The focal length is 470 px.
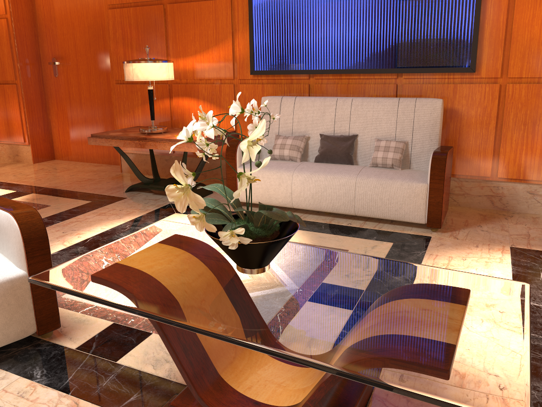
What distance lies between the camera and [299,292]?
59.2 inches

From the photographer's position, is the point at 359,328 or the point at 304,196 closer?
the point at 359,328

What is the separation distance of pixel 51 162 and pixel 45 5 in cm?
202

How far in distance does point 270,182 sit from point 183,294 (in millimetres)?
2448

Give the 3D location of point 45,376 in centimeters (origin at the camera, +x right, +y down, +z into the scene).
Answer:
(-91, 77, 189)

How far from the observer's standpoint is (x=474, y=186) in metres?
3.98

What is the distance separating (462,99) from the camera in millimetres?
3826

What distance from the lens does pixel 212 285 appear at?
5.14 ft

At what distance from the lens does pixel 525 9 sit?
3.51m

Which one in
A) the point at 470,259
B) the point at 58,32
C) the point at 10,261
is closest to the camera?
the point at 10,261

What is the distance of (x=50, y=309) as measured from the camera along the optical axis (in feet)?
6.97

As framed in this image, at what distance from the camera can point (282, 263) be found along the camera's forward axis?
5.68ft

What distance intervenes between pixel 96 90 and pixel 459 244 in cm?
473

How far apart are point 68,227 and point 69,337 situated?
171cm

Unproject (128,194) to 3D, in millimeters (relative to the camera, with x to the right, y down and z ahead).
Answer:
(-1404, 99, 4635)

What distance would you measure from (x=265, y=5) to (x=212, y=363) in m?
3.49

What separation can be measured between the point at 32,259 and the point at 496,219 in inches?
129

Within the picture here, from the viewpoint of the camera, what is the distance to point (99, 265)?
174cm

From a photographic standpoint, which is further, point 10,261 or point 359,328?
point 10,261

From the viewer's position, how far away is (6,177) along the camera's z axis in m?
5.47

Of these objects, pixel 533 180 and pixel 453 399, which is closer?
pixel 453 399

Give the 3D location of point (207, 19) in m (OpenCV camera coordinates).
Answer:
(-0.63, -1.64, 4.65)

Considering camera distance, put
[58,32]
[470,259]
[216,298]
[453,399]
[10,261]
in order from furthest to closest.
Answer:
[58,32] → [470,259] → [10,261] → [216,298] → [453,399]
